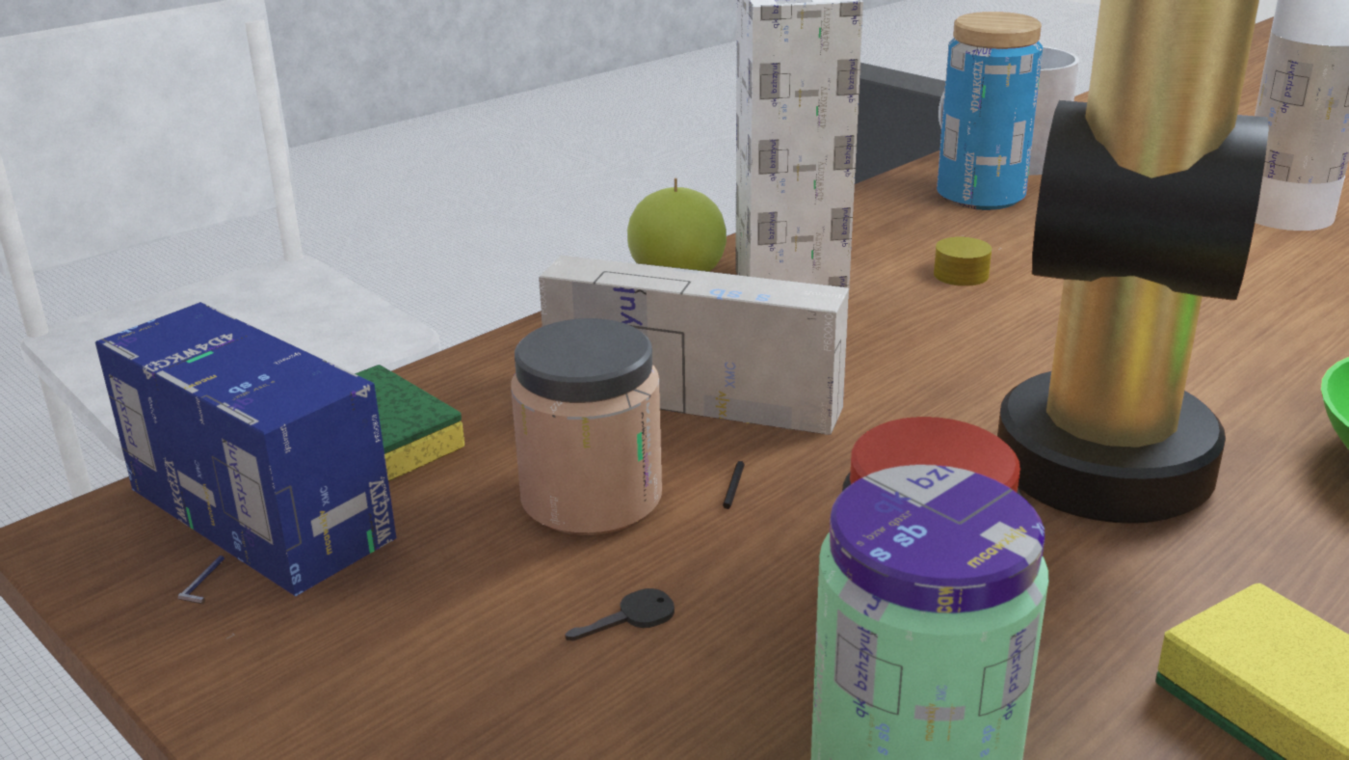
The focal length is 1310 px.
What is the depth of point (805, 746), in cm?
56.4
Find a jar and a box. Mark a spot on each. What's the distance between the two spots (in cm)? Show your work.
Jar: at (587, 425), depth: about 66.7 cm
Box: at (251, 443), depth: about 62.9 cm
Difference across the image: about 15.9 cm
Depth difference = 66.7 - 62.9 = 3.8 cm
Straight-line distance = sqrt(difference across the image^2 + depth difference^2) = sqrt(15.9^2 + 3.8^2) = 16.3 cm
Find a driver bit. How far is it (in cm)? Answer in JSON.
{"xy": [733, 485], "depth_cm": 73.8}
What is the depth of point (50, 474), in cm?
234.1
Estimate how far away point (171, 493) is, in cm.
71.7
